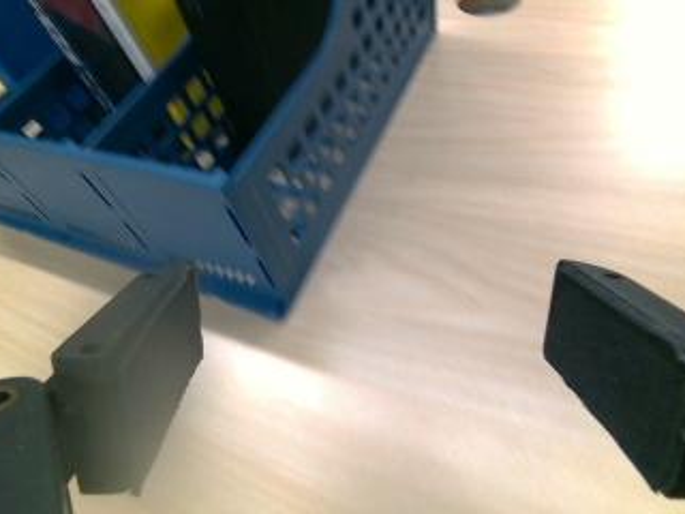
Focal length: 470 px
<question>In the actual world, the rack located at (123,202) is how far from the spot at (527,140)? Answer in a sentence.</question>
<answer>That's roughly 22.9 cm.</answer>
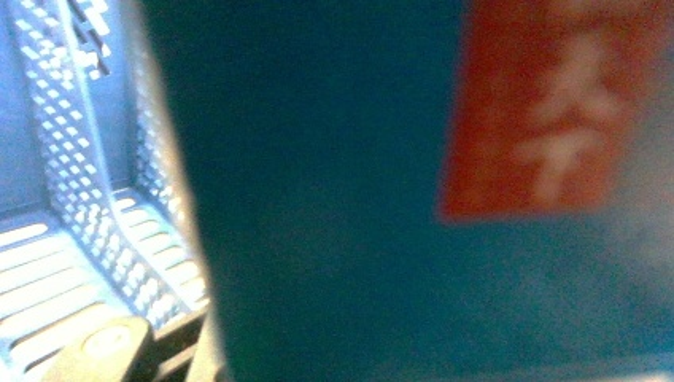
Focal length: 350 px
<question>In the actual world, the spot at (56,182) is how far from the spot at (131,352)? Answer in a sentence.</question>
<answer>That's roughly 32.5 cm.</answer>
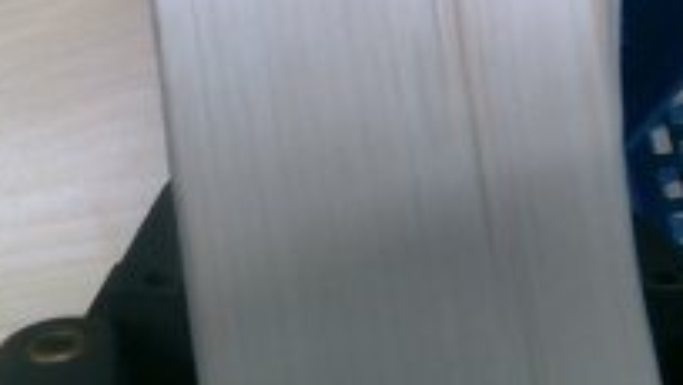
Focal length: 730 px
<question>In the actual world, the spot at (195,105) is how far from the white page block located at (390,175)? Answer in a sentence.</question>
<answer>That's roughly 1.9 cm.</answer>
